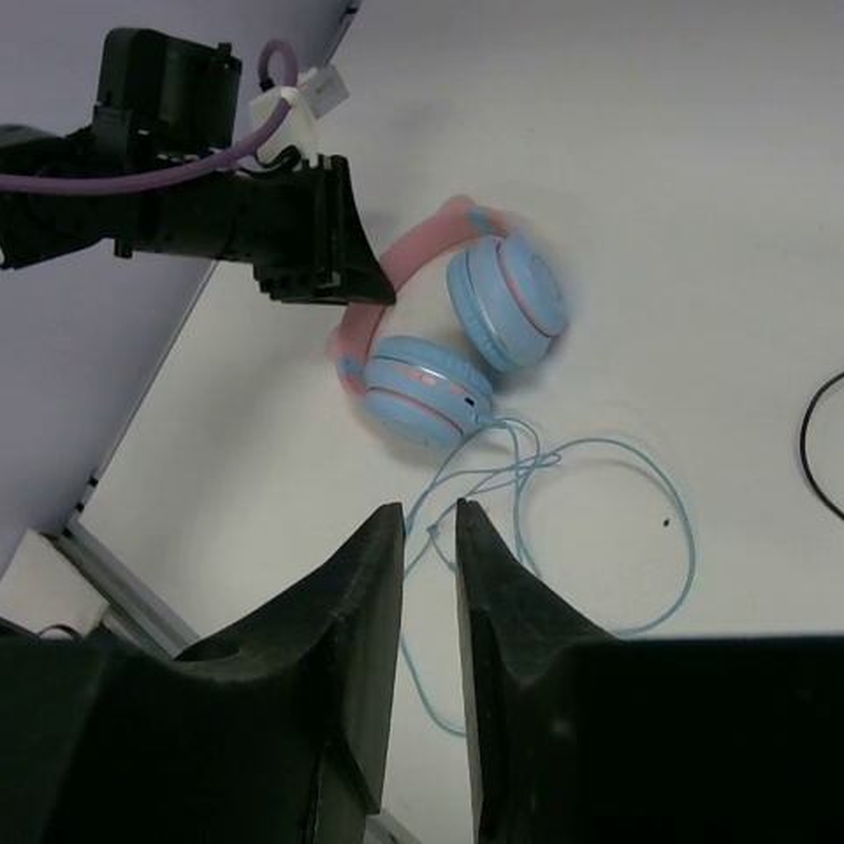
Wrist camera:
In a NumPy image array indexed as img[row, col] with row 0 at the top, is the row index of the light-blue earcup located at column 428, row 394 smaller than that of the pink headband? No
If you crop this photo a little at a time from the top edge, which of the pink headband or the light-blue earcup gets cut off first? The pink headband
